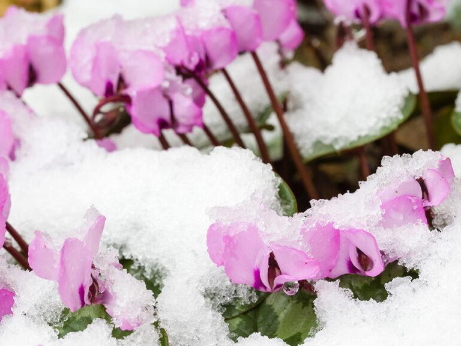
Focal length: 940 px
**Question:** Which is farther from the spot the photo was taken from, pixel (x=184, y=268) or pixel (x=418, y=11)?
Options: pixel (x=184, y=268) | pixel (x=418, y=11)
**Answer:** pixel (x=418, y=11)

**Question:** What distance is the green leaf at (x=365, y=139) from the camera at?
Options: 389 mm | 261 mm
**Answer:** 261 mm

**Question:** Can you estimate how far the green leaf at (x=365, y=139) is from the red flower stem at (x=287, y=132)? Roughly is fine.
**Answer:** 22 mm

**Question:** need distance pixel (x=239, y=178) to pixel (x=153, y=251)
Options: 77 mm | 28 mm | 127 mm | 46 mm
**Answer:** 28 mm

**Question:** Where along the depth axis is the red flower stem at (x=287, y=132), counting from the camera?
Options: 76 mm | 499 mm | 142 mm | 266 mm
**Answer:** 266 mm

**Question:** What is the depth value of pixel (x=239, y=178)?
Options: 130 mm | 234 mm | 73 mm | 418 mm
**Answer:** 234 mm

